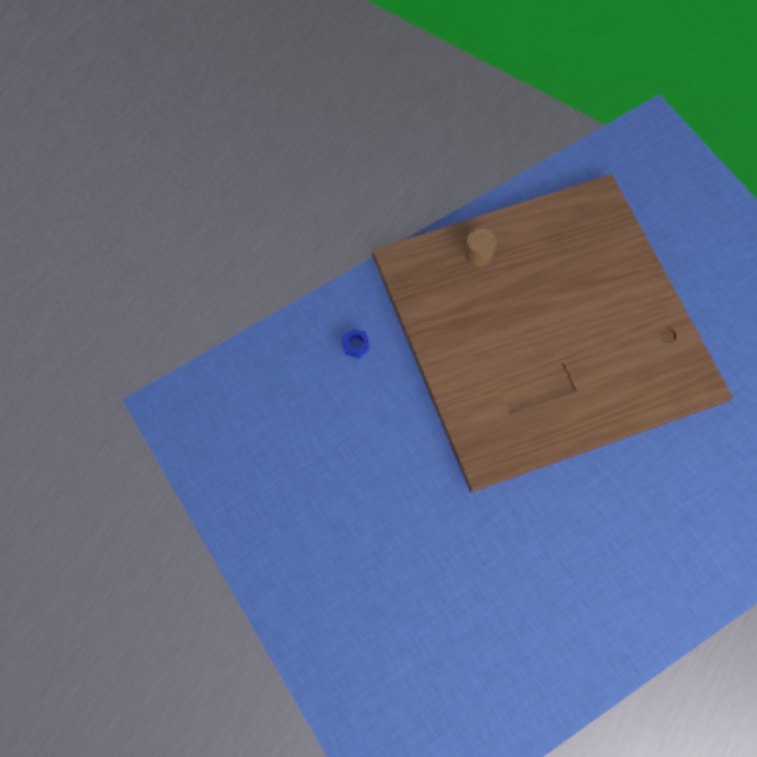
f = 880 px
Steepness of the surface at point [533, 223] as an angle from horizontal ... 0°
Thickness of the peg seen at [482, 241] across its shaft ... 0.9in
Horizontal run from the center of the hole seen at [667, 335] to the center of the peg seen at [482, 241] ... 6.2in
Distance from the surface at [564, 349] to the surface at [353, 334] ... 6.4in
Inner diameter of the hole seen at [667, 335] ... 0.5in
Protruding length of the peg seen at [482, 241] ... 0.8in
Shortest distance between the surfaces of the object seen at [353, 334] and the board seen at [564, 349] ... 1.2in
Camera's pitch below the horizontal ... 69°
